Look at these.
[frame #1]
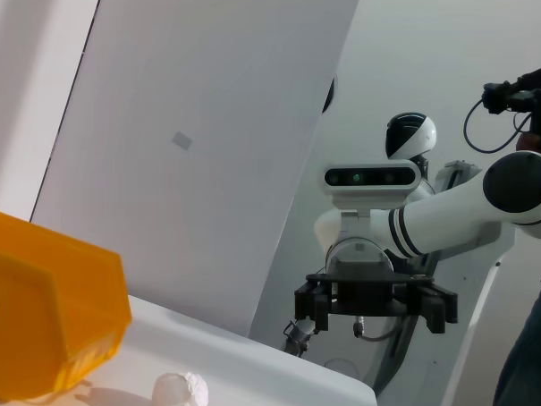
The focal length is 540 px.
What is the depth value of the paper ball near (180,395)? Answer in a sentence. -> In camera coordinates, the paper ball near (180,395) has a depth of 49.6 cm.
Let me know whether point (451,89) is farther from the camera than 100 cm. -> Yes
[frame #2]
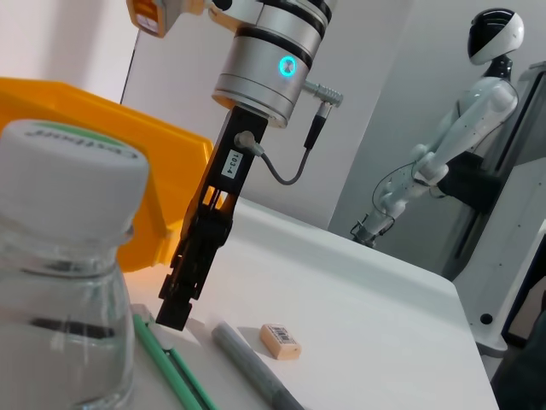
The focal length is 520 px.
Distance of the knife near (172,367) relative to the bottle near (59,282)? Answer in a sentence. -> The direct distance between the bottle near (59,282) and the knife near (172,367) works out to 24.4 cm.
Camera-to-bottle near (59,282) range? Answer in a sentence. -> The depth of the bottle near (59,282) is 11.5 cm.
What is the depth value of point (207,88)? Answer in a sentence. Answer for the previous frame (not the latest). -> Point (207,88) is at a depth of 87.8 cm.
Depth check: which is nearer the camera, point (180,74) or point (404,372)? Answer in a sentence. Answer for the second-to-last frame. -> Of point (180,74) and point (404,372), the one in front from the camera's view is point (180,74).
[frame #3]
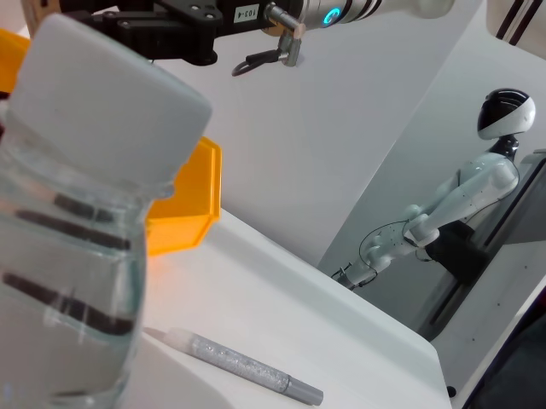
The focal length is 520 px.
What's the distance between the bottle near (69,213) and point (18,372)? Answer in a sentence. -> As the crow flies, the bottle near (69,213) to point (18,372) is 2.8 cm.
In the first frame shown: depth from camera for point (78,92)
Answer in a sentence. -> Along the camera's viewing axis, point (78,92) is 88.4 cm out.
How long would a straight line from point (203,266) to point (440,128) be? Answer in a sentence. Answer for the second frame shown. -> Point (440,128) lies at a distance from point (203,266) of about 184.7 cm.
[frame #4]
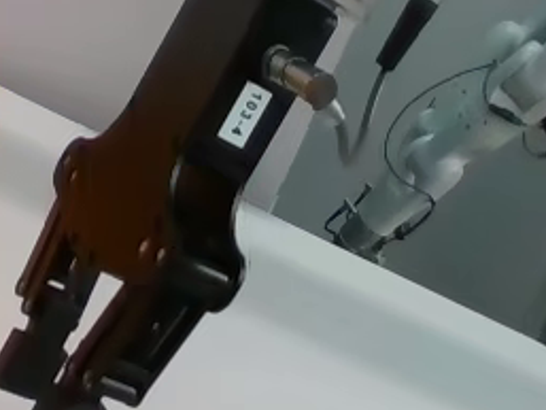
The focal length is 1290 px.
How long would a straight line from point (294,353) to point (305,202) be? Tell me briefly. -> Straight-line distance, point (294,353) to point (305,202): 176.9 cm.
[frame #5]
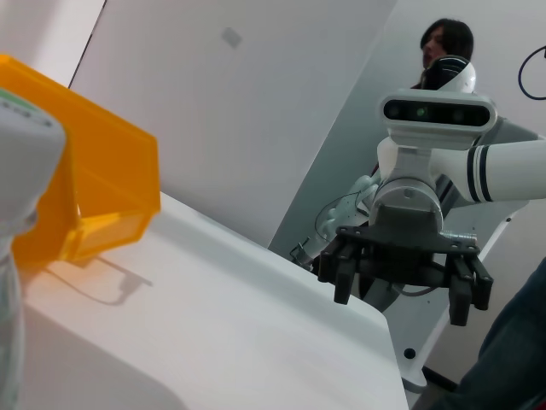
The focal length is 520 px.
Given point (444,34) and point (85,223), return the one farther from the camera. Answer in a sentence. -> Between point (444,34) and point (85,223), the object deeper in the scene is point (444,34).
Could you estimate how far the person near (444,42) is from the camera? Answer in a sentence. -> Along the camera's viewing axis, the person near (444,42) is 214.9 cm out.
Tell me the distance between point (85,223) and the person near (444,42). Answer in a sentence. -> The distance from point (85,223) to the person near (444,42) is 207.9 cm.
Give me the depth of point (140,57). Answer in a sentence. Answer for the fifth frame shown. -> Looking through the camera, point (140,57) is about 81.8 cm away.
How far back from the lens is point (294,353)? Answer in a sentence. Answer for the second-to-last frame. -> Point (294,353) sits 58.5 cm from the camera.
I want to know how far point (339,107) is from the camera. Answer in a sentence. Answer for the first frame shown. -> The depth of point (339,107) is 239.2 cm.
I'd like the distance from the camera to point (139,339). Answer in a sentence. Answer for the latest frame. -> In camera coordinates, point (139,339) has a depth of 39.5 cm.
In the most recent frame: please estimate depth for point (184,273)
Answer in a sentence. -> From where the picture was taken, point (184,273) is about 55.4 cm away.
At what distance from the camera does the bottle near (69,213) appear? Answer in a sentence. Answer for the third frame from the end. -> The bottle near (69,213) has a depth from the camera of 8.5 cm.
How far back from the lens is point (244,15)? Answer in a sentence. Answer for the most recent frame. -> Point (244,15) is at a depth of 79.4 cm.
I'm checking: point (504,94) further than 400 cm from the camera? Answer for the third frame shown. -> No
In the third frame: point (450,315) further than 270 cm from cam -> No
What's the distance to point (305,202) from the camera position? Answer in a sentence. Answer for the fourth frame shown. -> The z-distance from the camera to point (305,202) is 235.2 cm.
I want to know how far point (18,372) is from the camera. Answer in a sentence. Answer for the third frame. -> Point (18,372) is at a depth of 8.6 cm.
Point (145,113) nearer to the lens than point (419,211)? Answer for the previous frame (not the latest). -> Yes
